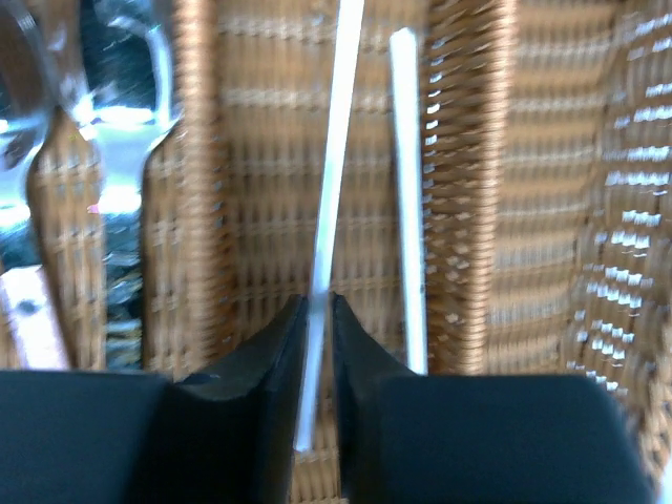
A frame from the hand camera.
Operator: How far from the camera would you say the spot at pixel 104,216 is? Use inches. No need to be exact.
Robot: approximately 6 inches
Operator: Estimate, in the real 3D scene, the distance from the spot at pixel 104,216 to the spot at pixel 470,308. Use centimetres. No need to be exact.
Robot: approximately 13 centimetres
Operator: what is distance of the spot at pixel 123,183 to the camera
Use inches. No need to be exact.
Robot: approximately 6 inches
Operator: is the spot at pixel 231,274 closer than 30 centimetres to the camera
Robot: yes
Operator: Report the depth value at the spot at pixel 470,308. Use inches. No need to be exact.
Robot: approximately 5 inches
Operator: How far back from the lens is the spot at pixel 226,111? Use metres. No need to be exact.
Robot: approximately 0.15 metres
